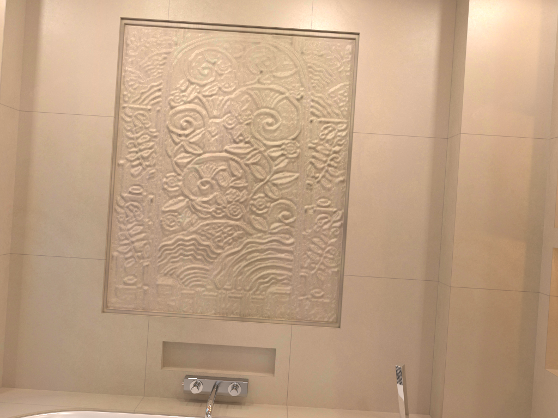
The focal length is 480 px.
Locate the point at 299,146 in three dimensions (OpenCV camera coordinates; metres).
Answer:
(0.09, -0.28, 2.18)

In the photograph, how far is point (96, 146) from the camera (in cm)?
216

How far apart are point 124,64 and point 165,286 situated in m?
1.02

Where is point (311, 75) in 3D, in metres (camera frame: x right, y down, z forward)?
(0.15, -0.60, 2.18)

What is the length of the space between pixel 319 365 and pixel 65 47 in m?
1.82

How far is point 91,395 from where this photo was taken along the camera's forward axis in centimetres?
213

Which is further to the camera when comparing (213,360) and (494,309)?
(213,360)

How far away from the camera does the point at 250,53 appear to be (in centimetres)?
218

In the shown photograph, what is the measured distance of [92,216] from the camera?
2157mm

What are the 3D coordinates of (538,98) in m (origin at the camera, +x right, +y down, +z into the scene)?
(1.08, -0.46, 2.01)

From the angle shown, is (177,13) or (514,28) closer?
(514,28)

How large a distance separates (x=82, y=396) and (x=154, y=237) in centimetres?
76

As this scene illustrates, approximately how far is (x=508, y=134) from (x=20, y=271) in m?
2.19

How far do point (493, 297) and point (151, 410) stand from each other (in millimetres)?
1504

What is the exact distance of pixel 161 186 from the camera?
2185 mm

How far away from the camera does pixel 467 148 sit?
2008mm

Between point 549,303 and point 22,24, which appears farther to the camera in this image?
point 22,24

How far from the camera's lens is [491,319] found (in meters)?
2.01

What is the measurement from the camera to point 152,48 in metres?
2.18

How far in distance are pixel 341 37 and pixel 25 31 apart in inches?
55.6

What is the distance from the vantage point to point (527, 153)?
2.01 metres
